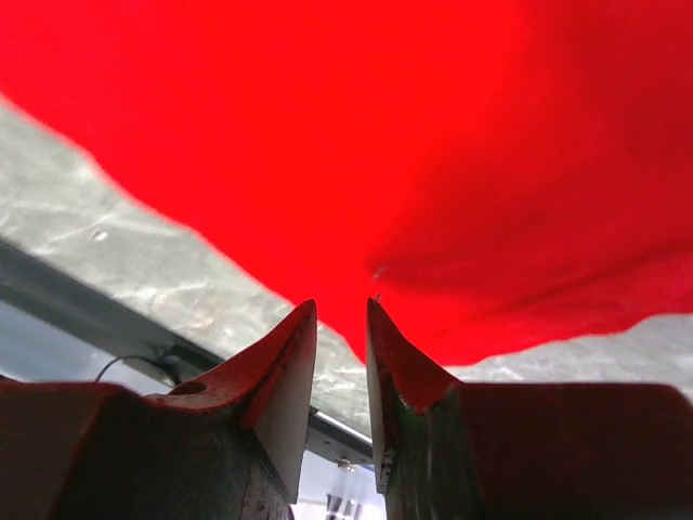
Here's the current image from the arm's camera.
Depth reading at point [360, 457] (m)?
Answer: 0.381 m
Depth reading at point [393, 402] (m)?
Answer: 0.069 m
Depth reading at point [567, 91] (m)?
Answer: 0.093 m
